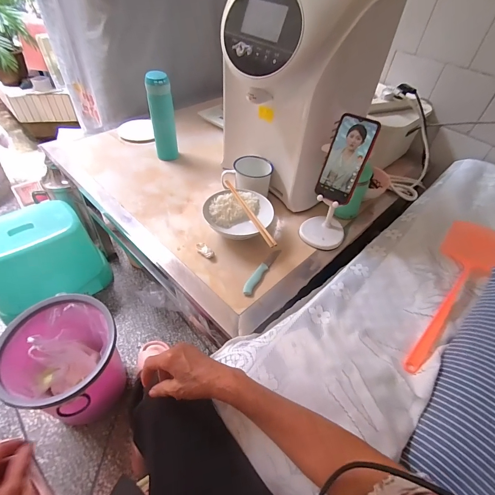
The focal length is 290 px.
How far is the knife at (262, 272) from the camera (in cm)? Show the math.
Opposite edges: (275, 250), (245, 296)
Physical span across the line of sight ~ 11.3 cm
Span in the image = sqrt((275 - 245)**2 + (296 - 250)**2) = 55 px
Distance from the camera = focal length * physical span / span in the image = 290 * 11.3 / 55 = 59.6 cm
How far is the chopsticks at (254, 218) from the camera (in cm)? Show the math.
Opposite edges: (225, 180), (274, 247)
Physical span across the line of sight ~ 17.9 cm
Span in the image = sqrt((274 - 225)**2 + (247 - 180)**2) = 83 px
Distance from the camera = focal length * physical span / span in the image = 290 * 17.9 / 83 = 62.5 cm
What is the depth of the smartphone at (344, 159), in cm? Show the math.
Opposite edges: (361, 116), (329, 200)
Physical span across the line of sight ~ 17.7 cm
Span in the image = sqrt((361 - 329)**2 + (200 - 116)**2) = 90 px
Distance from the camera = focal length * physical span / span in the image = 290 * 17.7 / 90 = 57.0 cm
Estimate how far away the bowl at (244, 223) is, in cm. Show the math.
Opposite edges: (202, 214), (274, 214)
Physical span across the line of sight ~ 16.2 cm
Span in the image = 274 - 202 = 72 px
Distance from the camera = focal length * physical span / span in the image = 290 * 16.2 / 72 = 65.2 cm
